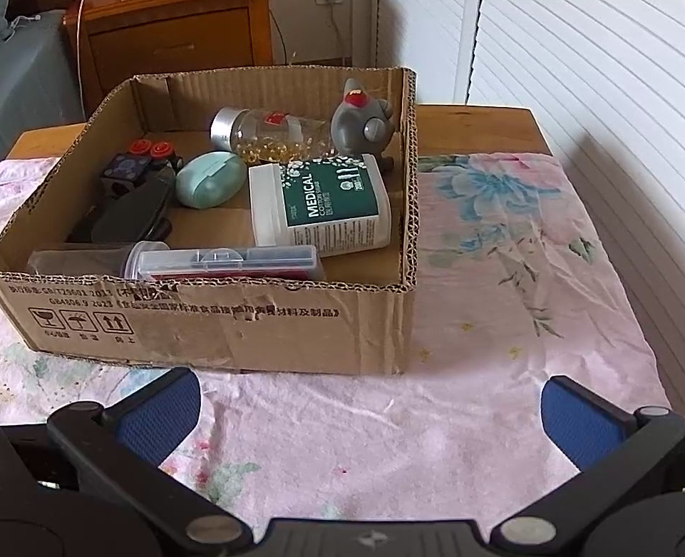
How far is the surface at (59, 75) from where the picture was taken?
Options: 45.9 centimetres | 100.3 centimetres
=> 100.3 centimetres
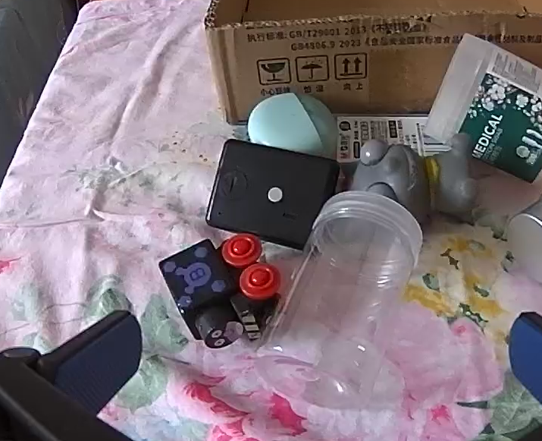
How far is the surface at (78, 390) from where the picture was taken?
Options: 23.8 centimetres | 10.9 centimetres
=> 10.9 centimetres
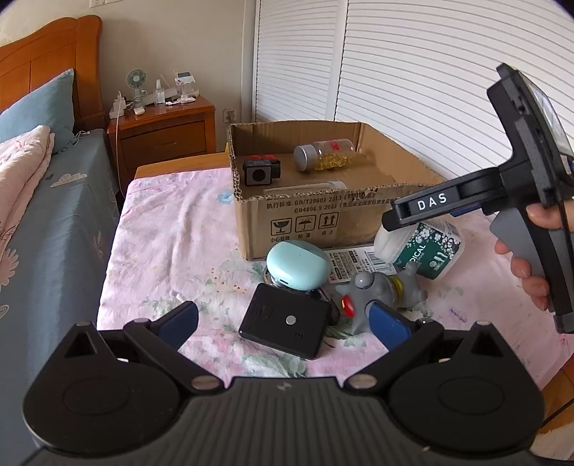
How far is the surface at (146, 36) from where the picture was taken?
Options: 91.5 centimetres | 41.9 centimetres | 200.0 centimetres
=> 91.5 centimetres
